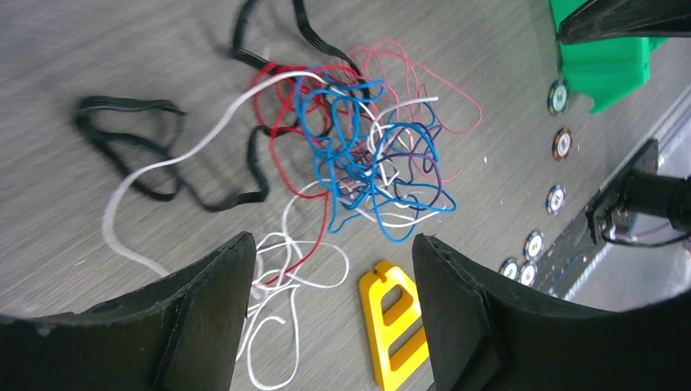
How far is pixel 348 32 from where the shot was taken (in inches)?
9.72

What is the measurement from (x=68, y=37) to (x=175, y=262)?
132 millimetres

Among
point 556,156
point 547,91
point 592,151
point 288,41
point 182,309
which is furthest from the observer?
point 592,151

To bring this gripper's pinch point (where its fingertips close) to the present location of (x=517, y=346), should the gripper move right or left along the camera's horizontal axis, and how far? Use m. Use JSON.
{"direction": "right", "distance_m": 0.035}

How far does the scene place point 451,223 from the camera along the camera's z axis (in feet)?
1.151

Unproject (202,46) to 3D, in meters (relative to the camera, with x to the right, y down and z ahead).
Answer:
(-0.082, -0.086, 0.201)

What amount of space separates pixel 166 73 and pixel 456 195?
26.7 centimetres

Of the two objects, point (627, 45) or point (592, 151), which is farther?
point (592, 151)

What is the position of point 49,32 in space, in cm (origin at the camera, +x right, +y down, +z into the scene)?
(-14.1, -7.8, 16.6)

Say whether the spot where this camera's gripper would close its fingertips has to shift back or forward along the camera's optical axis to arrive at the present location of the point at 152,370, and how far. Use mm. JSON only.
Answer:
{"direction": "back", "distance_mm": 84}

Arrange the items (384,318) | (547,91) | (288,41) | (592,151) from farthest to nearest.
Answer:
(592,151) > (547,91) > (384,318) > (288,41)

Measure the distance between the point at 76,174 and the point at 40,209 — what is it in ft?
0.079

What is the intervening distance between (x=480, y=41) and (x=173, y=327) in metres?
0.335

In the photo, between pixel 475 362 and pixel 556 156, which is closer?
pixel 475 362

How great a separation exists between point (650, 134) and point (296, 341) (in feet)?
2.116

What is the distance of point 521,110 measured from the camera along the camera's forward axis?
1.216ft

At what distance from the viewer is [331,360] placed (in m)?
0.308

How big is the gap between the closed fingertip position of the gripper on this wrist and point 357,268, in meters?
0.157

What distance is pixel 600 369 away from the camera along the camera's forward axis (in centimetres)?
4.9

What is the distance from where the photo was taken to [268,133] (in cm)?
22.8

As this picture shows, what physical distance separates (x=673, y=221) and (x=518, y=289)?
57.0 centimetres

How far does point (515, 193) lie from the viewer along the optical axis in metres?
0.399

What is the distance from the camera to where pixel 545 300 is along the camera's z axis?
2.98 inches

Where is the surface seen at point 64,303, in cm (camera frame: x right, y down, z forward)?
(-15.6, 6.0, 19.3)

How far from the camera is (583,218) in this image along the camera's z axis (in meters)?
0.505

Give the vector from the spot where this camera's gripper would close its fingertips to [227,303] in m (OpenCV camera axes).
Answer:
(-0.034, 0.015, -0.040)

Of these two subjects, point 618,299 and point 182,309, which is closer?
point 182,309
